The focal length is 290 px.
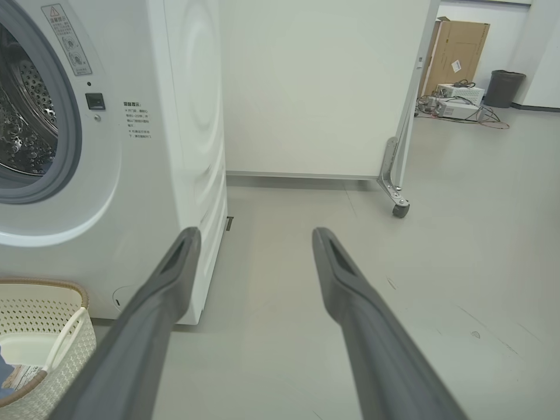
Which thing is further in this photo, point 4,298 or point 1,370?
point 4,298

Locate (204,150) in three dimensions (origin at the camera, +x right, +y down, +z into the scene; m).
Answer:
(-0.151, -0.118, 0.556)

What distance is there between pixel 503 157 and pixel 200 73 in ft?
5.580

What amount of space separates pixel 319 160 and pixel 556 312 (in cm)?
75.3

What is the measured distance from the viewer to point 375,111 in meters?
0.995

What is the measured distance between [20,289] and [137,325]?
1.994ft

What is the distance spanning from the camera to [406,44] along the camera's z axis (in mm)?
903

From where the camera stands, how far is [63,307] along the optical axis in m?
0.481

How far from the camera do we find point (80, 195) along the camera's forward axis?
0.408 m

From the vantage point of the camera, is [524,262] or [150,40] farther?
[524,262]

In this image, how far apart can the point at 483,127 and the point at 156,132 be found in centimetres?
238.8

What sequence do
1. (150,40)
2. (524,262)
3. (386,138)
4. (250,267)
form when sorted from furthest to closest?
1. (386,138)
2. (524,262)
3. (250,267)
4. (150,40)

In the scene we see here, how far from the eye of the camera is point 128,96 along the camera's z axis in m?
0.331

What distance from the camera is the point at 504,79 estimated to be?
2.475m

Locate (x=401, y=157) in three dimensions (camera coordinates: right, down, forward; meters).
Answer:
(0.428, -0.186, 1.100)

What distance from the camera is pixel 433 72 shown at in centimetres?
256.1

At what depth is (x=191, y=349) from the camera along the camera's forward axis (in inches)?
20.77

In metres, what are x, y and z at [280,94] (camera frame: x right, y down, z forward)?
(-0.005, -0.367, 0.945)

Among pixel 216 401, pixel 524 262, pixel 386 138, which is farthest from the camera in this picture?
pixel 386 138

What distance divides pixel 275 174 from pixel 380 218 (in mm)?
401

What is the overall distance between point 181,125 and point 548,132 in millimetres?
2633

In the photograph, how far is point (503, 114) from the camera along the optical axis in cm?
247.4

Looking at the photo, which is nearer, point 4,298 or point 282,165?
point 4,298
